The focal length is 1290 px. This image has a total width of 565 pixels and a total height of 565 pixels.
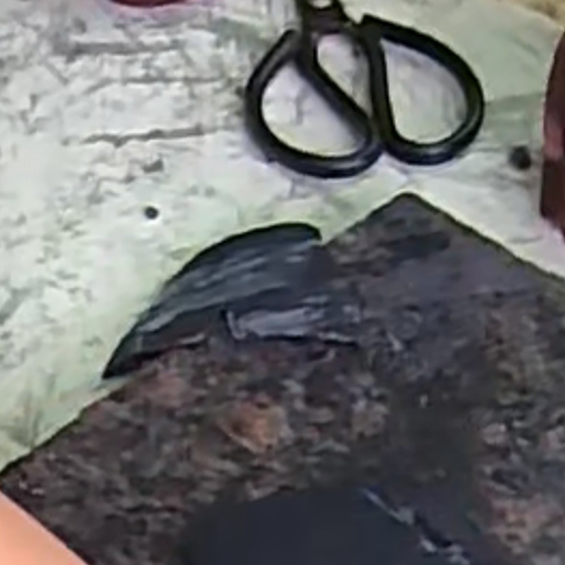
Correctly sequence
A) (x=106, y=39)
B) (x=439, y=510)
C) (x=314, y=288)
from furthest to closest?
(x=106, y=39), (x=314, y=288), (x=439, y=510)

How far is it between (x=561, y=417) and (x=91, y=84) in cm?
27.5

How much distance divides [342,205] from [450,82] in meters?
0.086

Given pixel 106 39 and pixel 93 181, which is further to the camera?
pixel 106 39

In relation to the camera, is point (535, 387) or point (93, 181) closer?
point (535, 387)

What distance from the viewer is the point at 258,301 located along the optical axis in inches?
17.35

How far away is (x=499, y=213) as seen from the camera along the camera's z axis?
51.7 centimetres

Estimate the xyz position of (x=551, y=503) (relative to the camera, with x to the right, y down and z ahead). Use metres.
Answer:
(0.082, 0.067, 0.385)

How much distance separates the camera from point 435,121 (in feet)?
1.786

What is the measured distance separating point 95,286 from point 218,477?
0.394ft

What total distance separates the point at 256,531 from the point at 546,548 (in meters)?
0.086

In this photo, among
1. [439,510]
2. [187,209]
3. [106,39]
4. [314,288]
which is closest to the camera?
[439,510]

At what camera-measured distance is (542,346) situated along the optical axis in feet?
1.407

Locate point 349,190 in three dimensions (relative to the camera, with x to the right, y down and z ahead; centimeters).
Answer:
(2.7, -3.7, 52.0)

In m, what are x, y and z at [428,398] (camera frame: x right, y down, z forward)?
(0.048, 0.038, 0.416)

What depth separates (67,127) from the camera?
1.832 feet

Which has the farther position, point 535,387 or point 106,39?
point 106,39

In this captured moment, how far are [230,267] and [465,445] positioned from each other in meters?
0.117

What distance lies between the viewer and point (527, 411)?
1.342ft

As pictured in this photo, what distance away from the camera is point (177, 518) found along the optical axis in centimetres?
38.6

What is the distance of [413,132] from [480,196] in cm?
4.0

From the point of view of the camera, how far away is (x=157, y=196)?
525 mm

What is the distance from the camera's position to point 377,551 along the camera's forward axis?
363 mm
